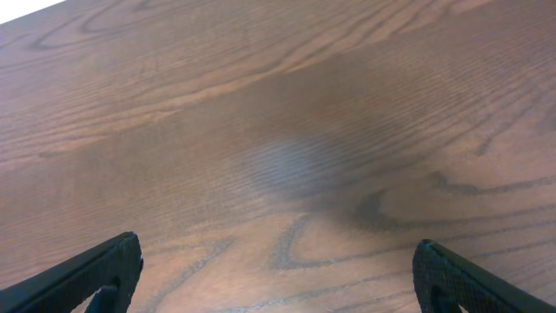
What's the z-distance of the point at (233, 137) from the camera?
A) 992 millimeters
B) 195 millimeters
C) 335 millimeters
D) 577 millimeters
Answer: C
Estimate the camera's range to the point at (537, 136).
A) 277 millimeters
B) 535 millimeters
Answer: A
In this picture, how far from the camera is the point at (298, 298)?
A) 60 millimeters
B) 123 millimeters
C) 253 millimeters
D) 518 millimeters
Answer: C
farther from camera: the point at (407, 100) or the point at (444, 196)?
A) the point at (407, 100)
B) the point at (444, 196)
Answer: A
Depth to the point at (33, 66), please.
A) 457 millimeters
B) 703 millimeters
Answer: A
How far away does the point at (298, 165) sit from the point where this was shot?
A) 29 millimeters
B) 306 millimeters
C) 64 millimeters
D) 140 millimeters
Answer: B
